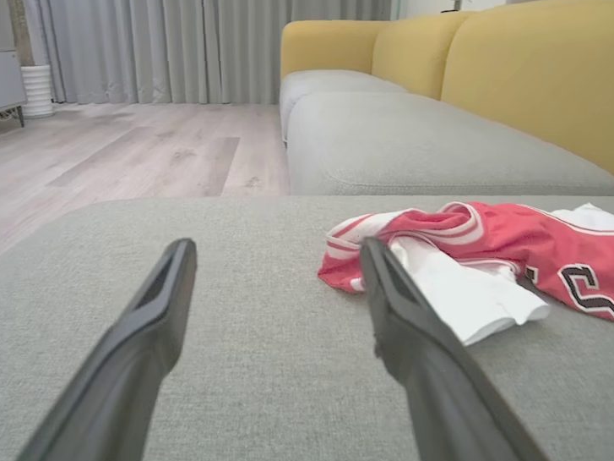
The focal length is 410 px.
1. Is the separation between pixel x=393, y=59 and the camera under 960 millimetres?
nope
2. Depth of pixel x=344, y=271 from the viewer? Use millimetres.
approx. 319 millimetres
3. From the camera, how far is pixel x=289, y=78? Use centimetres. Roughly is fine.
approx. 257 centimetres
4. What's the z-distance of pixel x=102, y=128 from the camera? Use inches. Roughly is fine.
approx. 105 inches
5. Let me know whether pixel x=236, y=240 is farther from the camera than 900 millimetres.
nope
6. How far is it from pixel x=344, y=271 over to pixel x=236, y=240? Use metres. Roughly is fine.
approx. 0.12 metres
